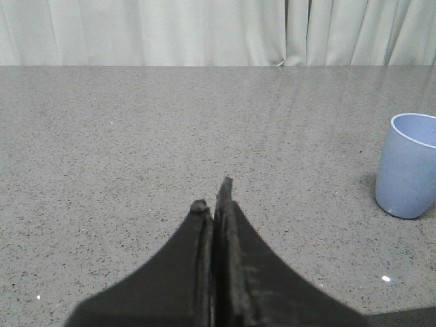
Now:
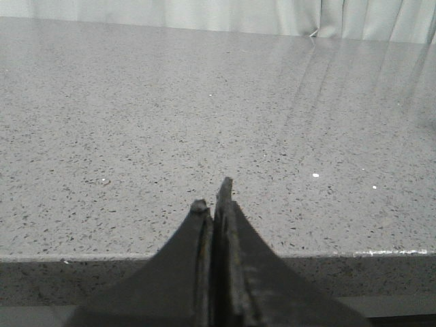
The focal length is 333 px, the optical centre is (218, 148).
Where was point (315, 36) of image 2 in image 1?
[282, 65]
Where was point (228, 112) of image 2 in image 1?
[201, 179]
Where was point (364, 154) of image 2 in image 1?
[306, 220]
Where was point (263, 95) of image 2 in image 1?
[231, 155]
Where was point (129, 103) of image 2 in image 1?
[118, 177]
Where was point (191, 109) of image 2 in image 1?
[170, 180]
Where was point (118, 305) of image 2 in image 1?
on the gripper
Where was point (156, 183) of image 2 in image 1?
hidden
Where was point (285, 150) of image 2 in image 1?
hidden
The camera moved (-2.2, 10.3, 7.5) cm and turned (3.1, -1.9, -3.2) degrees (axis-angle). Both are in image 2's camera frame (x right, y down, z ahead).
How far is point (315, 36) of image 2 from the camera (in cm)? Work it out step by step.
In image 1: (282, 65)
Lens distortion: small
Without the rotation = (282, 65) rotated by (-3.1, 1.9, 3.2) degrees = (297, 87)
Shift in y = 87 − 36 = 51 px
Pixels from centre = 87 − 148 = -61 px
Depth = (focal length × move down − pixels from centre × move ahead) / shift = (333 × 10.3 − (-61) × 7.5) / 51 = (3429.9 − (-457.5)) / 51 = 3887.4 / 51 = 76.2 cm
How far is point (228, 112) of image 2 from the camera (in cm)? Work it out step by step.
In image 1: (201, 179)
Lens distortion: small
Without the rotation = (201, 179) rotated by (-3.1, 1.9, 3.2) degrees = (210, 197)
Shift in y = 197 − 112 = 85 px
Pixels from centre = 197 − 148 = 49 px
Depth = (focal length × move down − pixels from centre × move ahead) / shift = (333 × 10.3 − 49 × 7.5) / 85 = (3429.9 − 367.5) / 85 = 3062.4 / 85 = 36.0 cm
